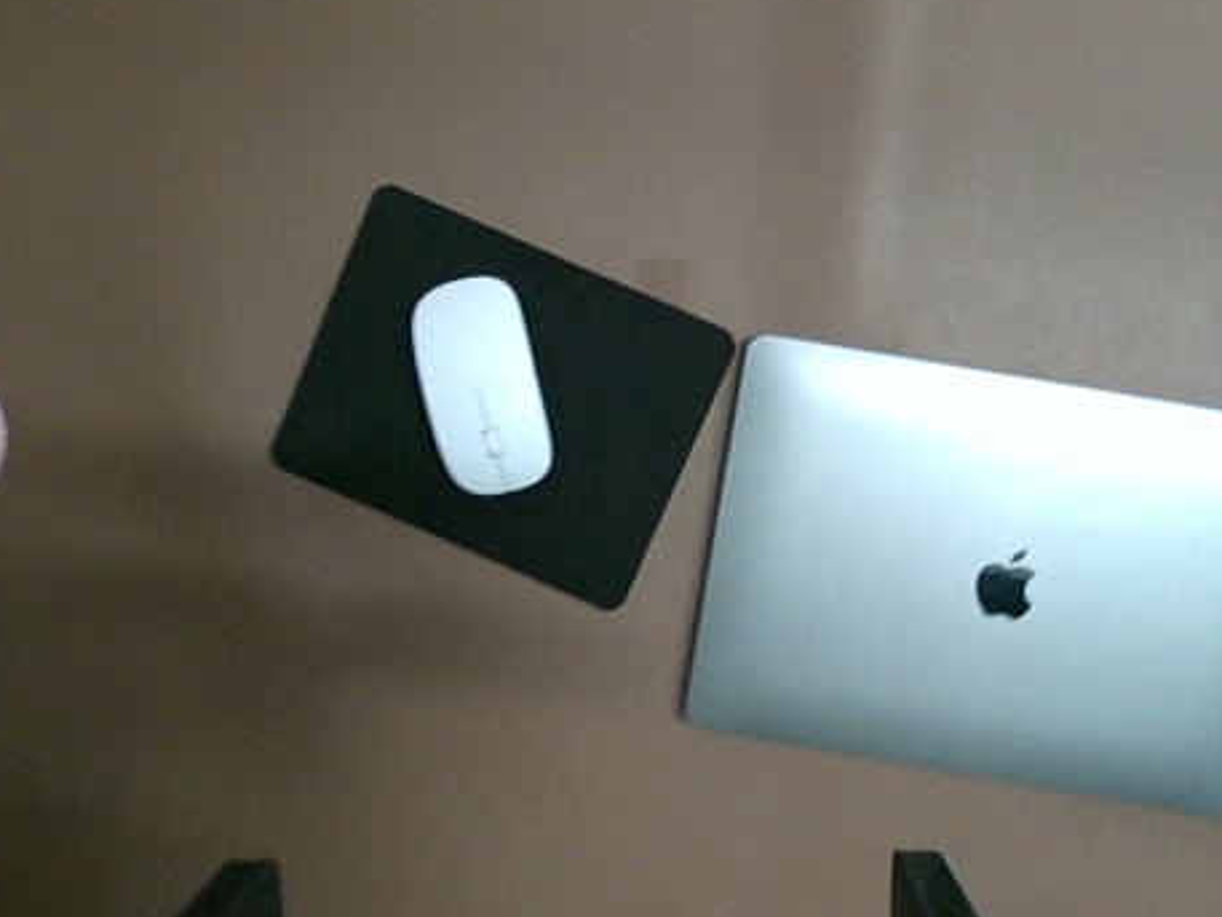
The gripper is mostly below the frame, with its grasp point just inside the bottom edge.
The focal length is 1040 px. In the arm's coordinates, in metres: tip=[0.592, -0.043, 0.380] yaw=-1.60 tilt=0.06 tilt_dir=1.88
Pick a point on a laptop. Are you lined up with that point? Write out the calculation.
Laptop: pixel (980, 573)
Where the gripper would land: (680, 522)
Offset right in the image ~ 0.156 m
Offset up in the image ~ -0.028 m
Image right, in the arm's axes = (cos(yaw), sin(yaw)) = (cos(-1.60), sin(-1.60)) = (-0.029, -1.000)
Image up, in the arm's axes = (-sin(yaw), cos(yaw)) = (1.000, -0.029)
Move = offset right * image right + offset up * image up = 0.156 * (-0.029, -1.000) + (-0.028) * (1.000, -0.029) = (-0.033, -0.155) m
Target = tip + move = (0.592, -0.043) + (-0.033, -0.155) = (0.559, -0.198) m
Distance to move = sqrt((-0.033)**2 + (-0.155)**2) = 0.158 m
Lined up (within 0.02 m)? 0.158 >= 0.02, so no
